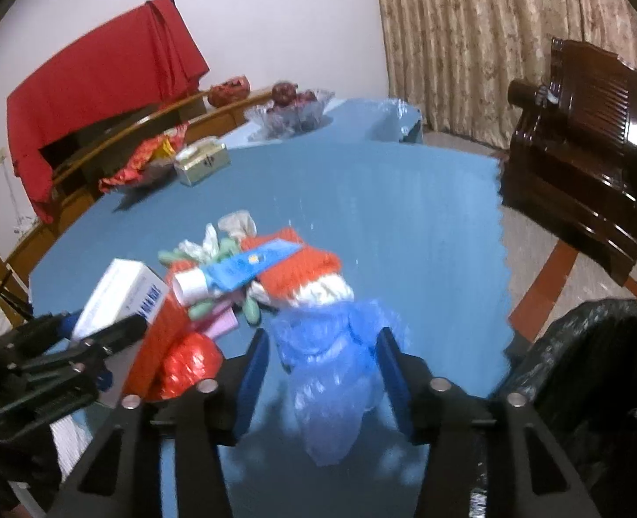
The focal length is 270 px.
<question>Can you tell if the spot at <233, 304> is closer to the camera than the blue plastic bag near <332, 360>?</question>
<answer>No</answer>
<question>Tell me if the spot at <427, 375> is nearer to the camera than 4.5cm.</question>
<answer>No</answer>
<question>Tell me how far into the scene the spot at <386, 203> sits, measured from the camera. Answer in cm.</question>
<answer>Roughly 34.1cm</answer>
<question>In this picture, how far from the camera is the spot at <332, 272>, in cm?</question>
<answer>Roughly 21.6cm</answer>
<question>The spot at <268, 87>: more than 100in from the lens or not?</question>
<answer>No</answer>
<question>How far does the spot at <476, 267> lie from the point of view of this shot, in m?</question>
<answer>Roughly 0.236m</answer>
